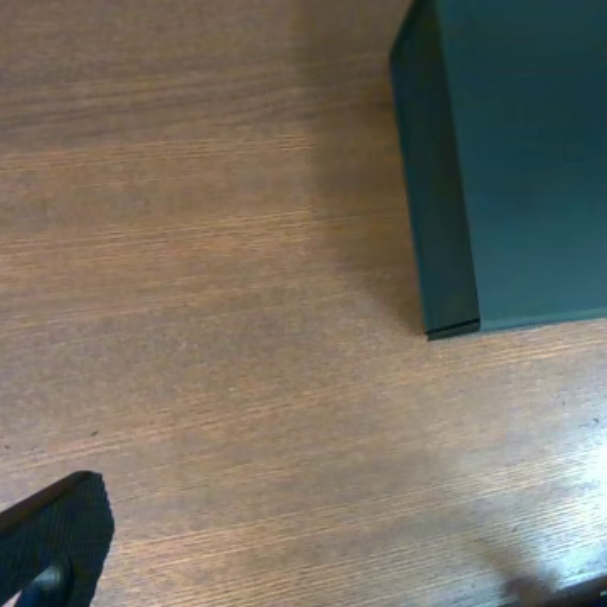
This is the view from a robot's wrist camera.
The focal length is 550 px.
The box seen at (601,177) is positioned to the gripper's right.
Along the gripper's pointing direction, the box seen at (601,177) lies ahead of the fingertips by 204 mm.
